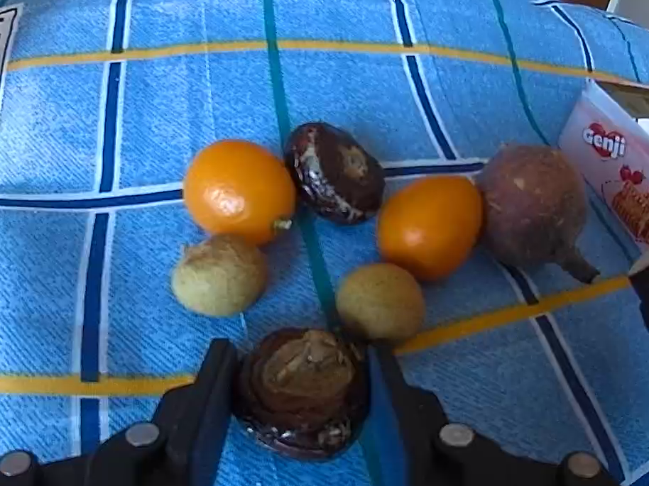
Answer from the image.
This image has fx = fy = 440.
Prompt: For a two-finger grasp, how wide is the dark brown wrinkled round fruit at pixel column 302, row 384?
Response: About 33 mm

Prompt: What distance is the dark brown wrinkled round fruit at pixel column 302, row 384 from the camera at?
Response: About 100 mm

Prompt: How far does the blue checked cloth at pixel column 2, row 308 lie from the point of view of this shot?
Response: About 117 mm

Prompt: What does the small tan fruit at pixel column 219, row 275 measure across?
Response: About 26 mm

